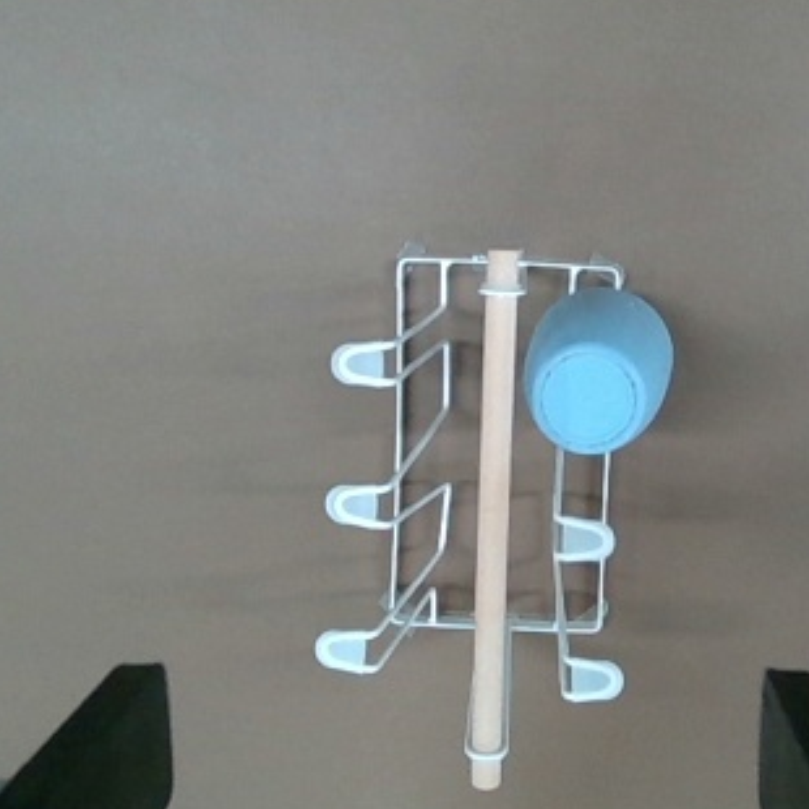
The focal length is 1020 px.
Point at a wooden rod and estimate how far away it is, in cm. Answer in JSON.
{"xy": [486, 708], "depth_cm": 46.2}
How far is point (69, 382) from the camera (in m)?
0.623
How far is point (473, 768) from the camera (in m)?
0.467
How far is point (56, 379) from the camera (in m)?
0.623
